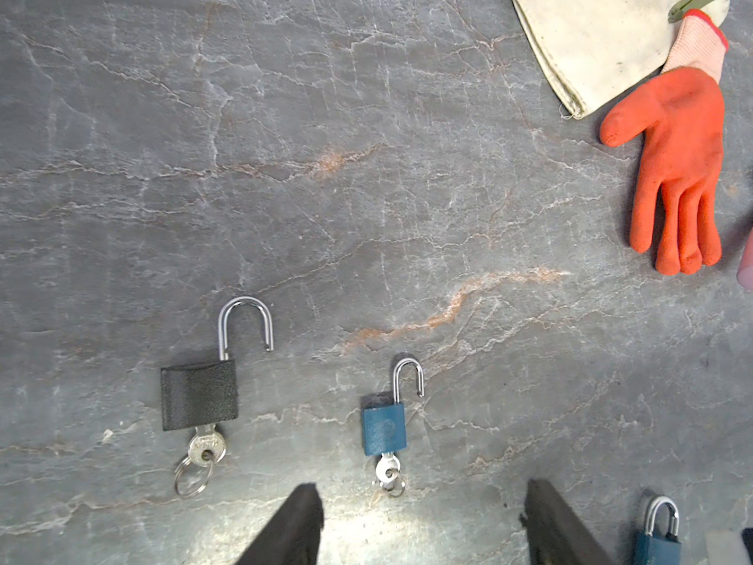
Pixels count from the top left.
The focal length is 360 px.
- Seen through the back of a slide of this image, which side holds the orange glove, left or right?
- left
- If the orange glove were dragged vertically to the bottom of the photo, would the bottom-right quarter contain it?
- yes
